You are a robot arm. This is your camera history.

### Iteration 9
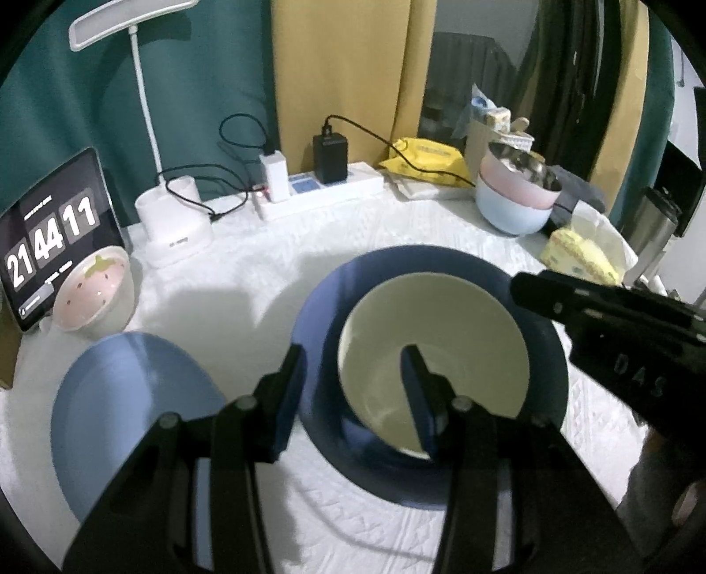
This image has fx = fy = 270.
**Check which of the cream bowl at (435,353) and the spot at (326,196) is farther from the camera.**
the spot at (326,196)


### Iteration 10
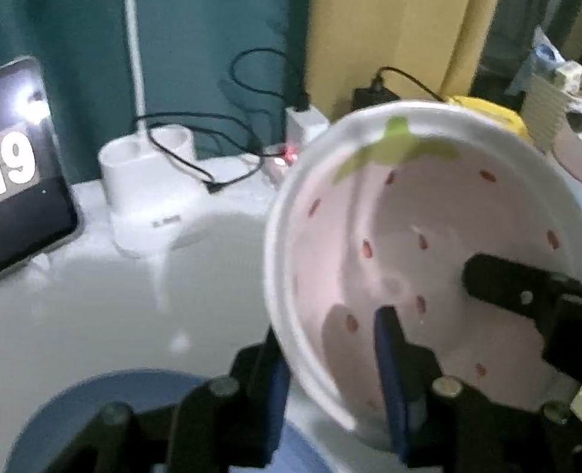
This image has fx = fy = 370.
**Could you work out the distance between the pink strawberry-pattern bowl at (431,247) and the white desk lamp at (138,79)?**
10.7 in

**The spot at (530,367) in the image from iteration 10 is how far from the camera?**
4.2 in

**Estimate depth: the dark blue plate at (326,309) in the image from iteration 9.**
6.5 in

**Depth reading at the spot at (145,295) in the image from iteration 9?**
9.9 in

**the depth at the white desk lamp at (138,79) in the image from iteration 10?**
11.0 in

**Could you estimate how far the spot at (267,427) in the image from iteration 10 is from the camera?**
2.9 in

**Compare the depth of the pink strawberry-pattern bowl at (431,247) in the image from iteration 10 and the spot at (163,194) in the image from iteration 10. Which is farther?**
the spot at (163,194) in the image from iteration 10

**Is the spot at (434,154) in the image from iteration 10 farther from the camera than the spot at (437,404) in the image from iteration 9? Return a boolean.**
true

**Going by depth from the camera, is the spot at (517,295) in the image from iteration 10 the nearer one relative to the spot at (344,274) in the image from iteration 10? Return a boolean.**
true

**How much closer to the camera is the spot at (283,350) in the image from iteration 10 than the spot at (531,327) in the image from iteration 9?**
2.6 in

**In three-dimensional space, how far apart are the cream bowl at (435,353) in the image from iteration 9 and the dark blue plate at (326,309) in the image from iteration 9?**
3.5 in

